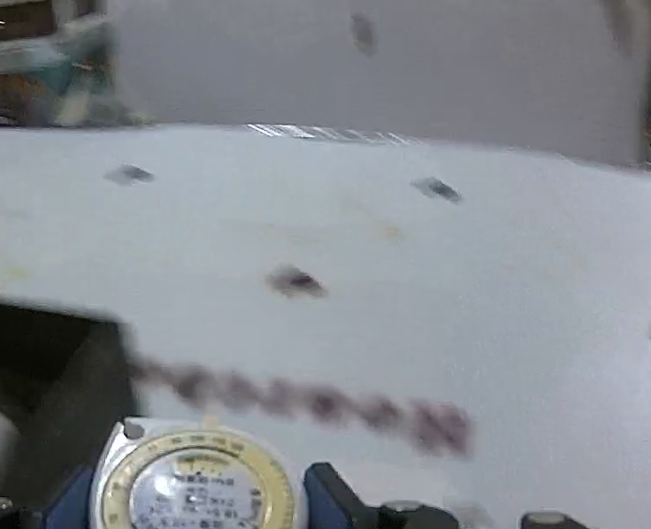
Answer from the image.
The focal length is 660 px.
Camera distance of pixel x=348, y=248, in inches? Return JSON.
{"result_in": 17.6}

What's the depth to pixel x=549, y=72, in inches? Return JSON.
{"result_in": 48.3}

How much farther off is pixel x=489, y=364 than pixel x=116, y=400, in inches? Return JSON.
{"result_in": 3.7}

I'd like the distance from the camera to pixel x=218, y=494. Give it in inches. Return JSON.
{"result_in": 4.5}

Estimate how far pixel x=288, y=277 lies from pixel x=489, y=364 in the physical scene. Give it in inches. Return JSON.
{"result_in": 5.5}

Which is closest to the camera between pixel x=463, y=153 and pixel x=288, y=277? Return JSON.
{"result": "pixel x=288, y=277"}

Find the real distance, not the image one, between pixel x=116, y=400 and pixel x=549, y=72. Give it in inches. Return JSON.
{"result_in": 47.2}

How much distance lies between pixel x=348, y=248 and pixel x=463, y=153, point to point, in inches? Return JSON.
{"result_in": 8.2}

